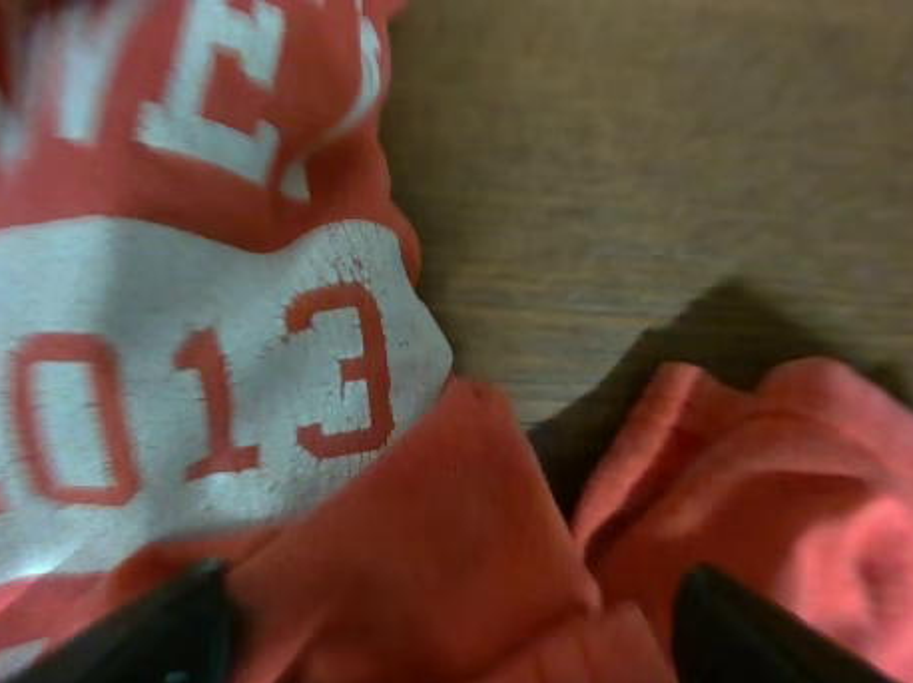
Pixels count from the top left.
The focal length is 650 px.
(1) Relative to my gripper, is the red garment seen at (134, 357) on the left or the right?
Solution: left
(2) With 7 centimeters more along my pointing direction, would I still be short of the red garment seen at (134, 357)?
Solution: nope
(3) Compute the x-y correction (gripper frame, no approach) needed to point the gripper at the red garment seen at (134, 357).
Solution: left 5.5 centimeters; up 2.4 centimeters
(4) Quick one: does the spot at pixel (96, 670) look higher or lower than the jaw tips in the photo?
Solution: lower
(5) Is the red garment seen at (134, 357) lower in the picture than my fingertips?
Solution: nope
